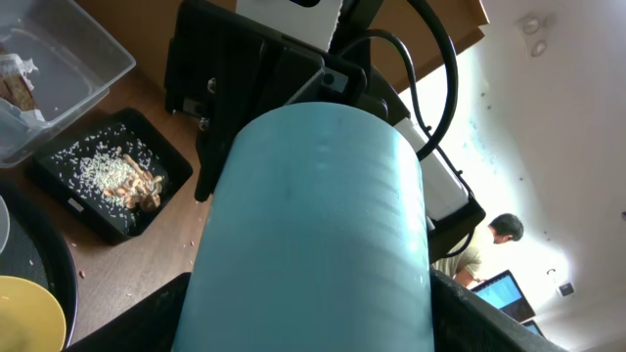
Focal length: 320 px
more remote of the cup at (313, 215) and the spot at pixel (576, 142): The spot at pixel (576, 142).
